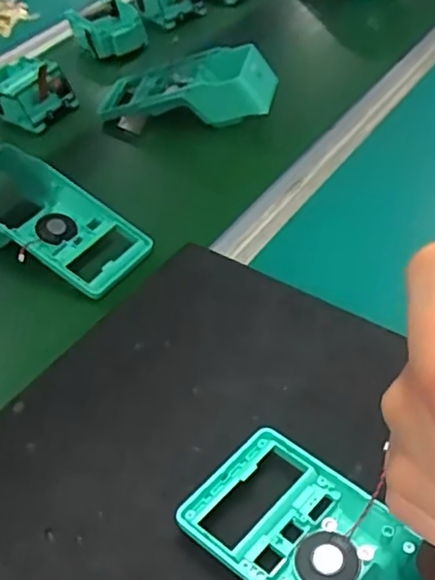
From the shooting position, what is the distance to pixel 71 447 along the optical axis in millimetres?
381

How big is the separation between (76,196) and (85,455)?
0.282 metres

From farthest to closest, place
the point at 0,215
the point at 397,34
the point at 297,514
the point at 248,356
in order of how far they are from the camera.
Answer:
the point at 397,34
the point at 0,215
the point at 248,356
the point at 297,514

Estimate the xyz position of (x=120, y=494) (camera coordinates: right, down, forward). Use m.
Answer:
(-0.058, 0.123, 0.354)

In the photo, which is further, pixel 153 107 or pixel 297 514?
pixel 153 107

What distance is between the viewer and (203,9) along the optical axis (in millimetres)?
948

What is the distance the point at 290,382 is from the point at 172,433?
8.6cm

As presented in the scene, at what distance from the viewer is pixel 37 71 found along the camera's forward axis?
0.743 m

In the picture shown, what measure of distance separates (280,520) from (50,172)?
40.4 cm

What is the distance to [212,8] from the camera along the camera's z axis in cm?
95.2

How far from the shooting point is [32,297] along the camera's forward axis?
54.5 cm

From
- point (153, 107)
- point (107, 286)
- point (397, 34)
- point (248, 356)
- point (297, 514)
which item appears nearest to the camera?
point (297, 514)

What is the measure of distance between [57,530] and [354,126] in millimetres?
524

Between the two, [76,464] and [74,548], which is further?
[76,464]

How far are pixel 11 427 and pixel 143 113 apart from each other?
0.419 m

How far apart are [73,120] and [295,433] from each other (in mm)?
499

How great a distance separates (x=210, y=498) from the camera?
330 millimetres

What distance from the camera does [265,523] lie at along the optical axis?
0.317 metres

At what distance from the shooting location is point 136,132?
2.414ft

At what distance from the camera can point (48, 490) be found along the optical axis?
0.361 meters

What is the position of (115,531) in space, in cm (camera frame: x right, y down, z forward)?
(-5.9, 13.8, 33.6)

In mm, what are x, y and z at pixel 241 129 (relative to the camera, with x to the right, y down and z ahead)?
(28, -162, 710)
